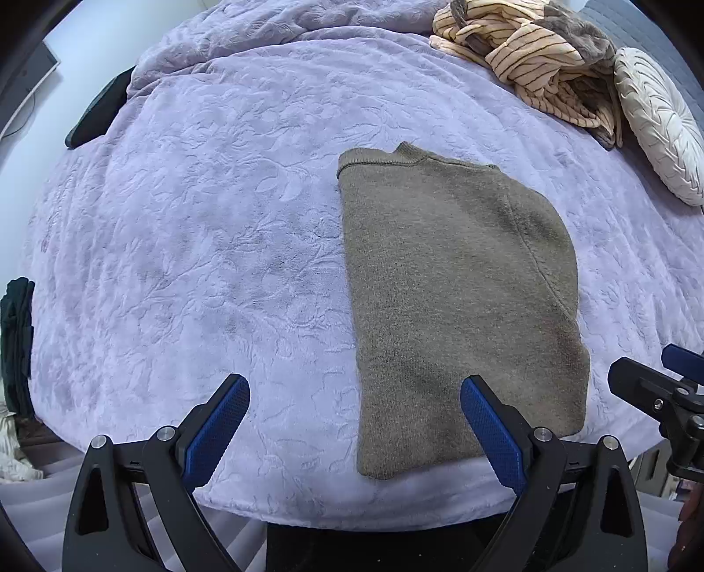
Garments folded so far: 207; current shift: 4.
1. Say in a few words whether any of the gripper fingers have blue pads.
Yes, they have blue pads.
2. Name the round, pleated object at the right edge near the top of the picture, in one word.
Cushion
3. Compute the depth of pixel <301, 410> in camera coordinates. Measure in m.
Approximately 0.214 metres.
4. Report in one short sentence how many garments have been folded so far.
So far, 207 garments have been folded.
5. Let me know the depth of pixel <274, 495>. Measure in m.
Approximately 0.192 metres.
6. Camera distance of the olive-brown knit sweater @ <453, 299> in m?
Approximately 0.188 metres.
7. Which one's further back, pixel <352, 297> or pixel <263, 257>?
Pixel <263, 257>.
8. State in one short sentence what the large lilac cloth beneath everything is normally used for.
It is normally used to cover a bed and keep people warm.
